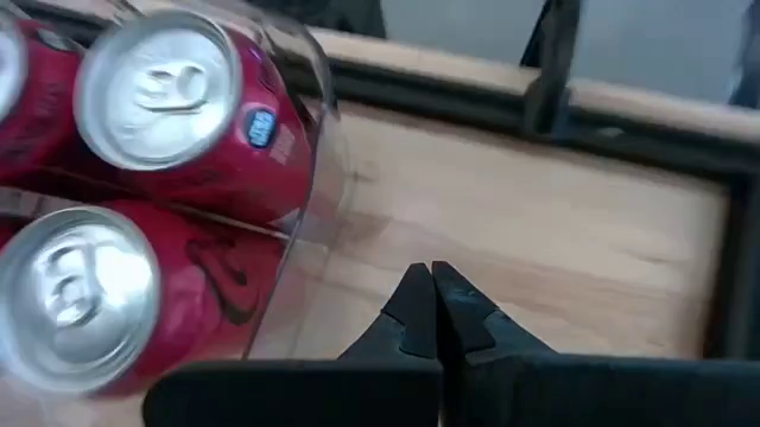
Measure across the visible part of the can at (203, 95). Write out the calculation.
True span ≈ 7.1 cm
Opposite edges: (175, 202), (221, 28)
Span in the image = sqrt((221 - 175)^2 + (202 - 28)^2) = 180 px
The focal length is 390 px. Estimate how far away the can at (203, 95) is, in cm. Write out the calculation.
Distance = focal length * true span / span in the image = 390 * 7.1 / 180 = 15.4 cm
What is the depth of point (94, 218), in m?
0.136
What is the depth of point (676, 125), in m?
0.208
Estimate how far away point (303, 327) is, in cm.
22.9
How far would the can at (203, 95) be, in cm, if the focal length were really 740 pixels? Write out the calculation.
Distance = focal length * true span / span in the image = 740 * 7.1 / 180 = 29.2 cm
